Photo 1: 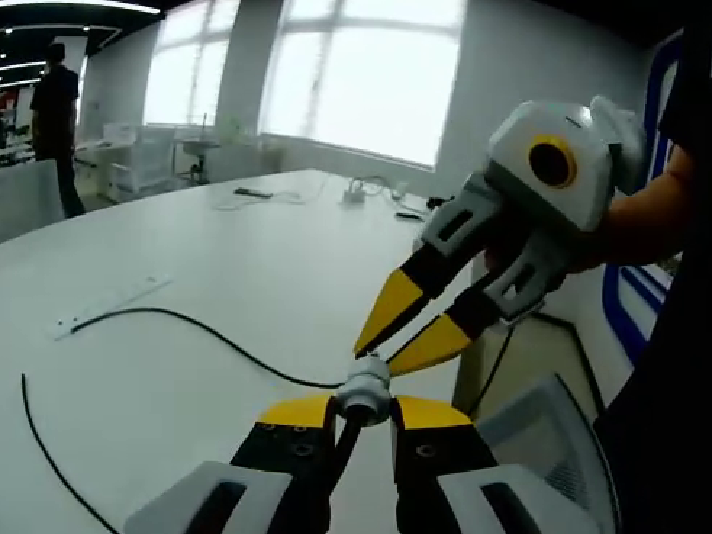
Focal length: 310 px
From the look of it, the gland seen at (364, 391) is 11 cm from the camera.
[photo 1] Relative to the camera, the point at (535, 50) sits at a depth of 165 cm.
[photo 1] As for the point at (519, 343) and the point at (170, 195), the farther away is the point at (519, 343).
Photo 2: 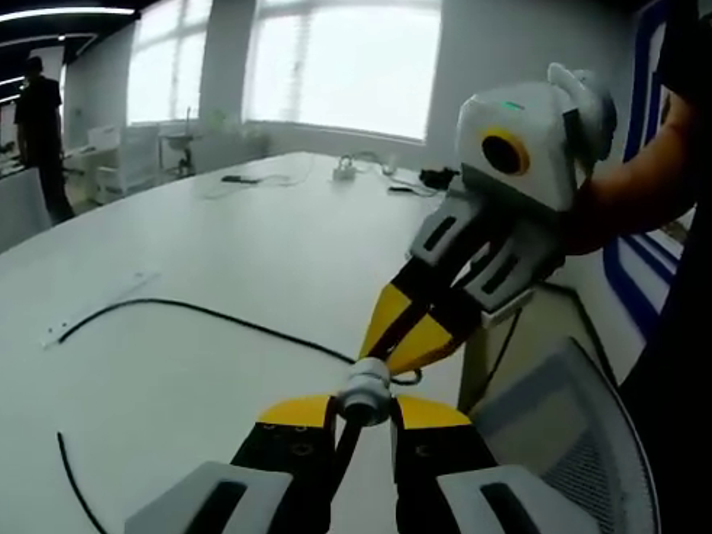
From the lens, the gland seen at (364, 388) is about 11 cm away.
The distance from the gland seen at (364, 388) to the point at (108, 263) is 70 cm.
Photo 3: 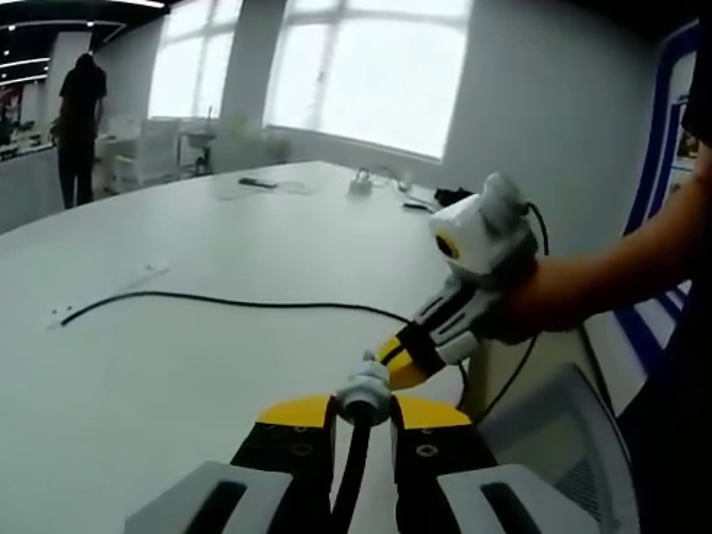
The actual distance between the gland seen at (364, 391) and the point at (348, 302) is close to 45 cm.
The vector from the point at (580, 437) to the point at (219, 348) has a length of 45 cm.
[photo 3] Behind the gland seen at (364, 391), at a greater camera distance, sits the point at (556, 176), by 179 cm.
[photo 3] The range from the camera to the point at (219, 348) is 39 cm.
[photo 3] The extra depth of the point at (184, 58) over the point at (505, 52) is 120 cm.
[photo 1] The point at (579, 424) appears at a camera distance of 20 cm.
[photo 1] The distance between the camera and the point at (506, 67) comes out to 180 cm.
